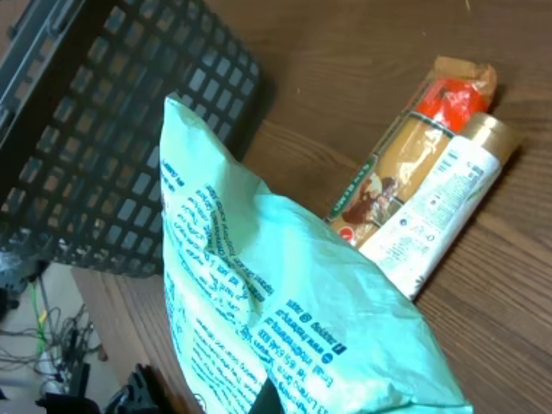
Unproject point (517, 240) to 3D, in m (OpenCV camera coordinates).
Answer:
(0.193, 0.027, 0.357)

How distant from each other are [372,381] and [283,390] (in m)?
0.015

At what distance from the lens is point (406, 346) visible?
78 millimetres

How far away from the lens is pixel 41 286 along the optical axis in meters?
3.313

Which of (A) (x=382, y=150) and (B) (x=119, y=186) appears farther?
(B) (x=119, y=186)

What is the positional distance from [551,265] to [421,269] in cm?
9.9

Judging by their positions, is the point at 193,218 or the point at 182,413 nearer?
the point at 193,218

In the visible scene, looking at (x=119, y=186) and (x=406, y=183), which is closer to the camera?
(x=406, y=183)

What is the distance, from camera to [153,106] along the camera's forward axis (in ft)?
1.889

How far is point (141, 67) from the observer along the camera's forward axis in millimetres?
552

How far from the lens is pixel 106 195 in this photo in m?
0.571

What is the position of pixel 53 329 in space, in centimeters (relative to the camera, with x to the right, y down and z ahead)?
(-131.7, 73.0, 290.1)

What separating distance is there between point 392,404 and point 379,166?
38.9 cm

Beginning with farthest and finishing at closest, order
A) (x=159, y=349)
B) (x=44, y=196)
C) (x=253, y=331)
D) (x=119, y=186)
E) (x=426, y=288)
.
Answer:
(x=159, y=349) > (x=119, y=186) > (x=44, y=196) > (x=426, y=288) > (x=253, y=331)

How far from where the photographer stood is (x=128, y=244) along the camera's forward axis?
609 millimetres

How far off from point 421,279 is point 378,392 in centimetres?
33.3

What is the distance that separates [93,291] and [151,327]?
0.758ft

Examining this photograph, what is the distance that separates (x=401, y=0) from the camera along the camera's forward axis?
0.584m

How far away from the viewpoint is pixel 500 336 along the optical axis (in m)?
0.337

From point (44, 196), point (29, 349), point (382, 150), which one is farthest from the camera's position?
point (29, 349)

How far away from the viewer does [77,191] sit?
0.548 metres

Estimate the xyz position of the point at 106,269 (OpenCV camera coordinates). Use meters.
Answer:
(-0.208, 0.078, 0.604)

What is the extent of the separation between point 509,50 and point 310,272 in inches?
17.29
